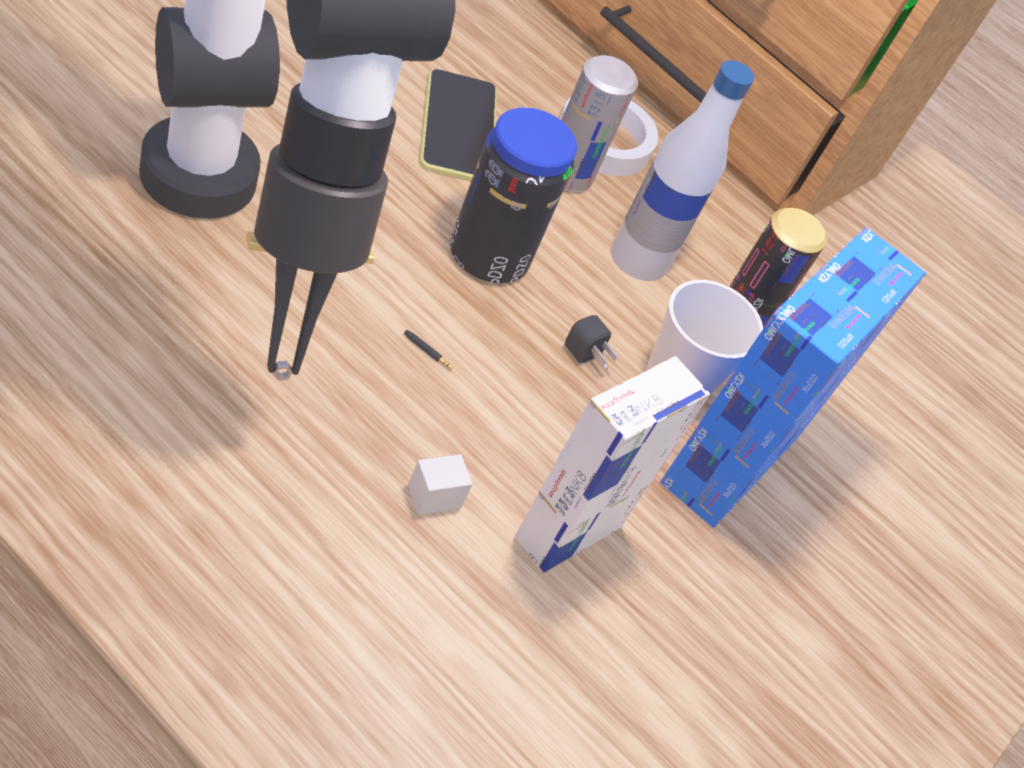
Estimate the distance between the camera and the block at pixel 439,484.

1018 millimetres.

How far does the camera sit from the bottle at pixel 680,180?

1177 millimetres.

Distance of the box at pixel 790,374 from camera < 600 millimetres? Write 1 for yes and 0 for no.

0

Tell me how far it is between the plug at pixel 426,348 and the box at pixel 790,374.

319 millimetres.

